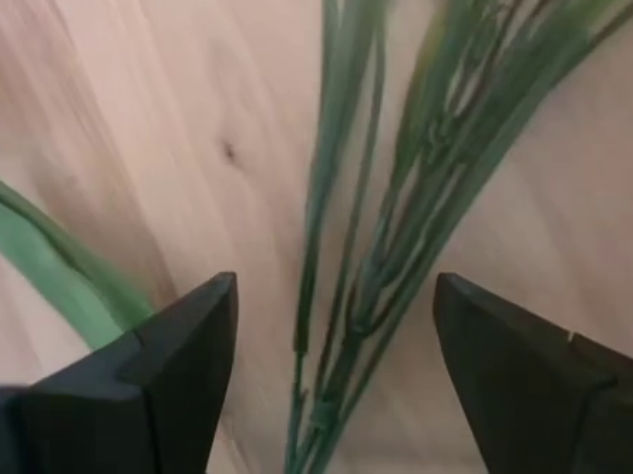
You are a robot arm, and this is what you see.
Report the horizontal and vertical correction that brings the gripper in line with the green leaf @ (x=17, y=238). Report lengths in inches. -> left: 3.2 inches, up: 0.3 inches
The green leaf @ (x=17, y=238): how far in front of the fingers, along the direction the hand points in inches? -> about 0.5 inches
